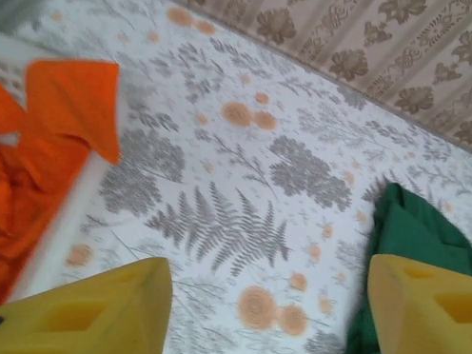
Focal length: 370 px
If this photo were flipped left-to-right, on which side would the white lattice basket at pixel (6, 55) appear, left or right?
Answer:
Right.
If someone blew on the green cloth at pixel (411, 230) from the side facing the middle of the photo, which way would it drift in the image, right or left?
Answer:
Right.
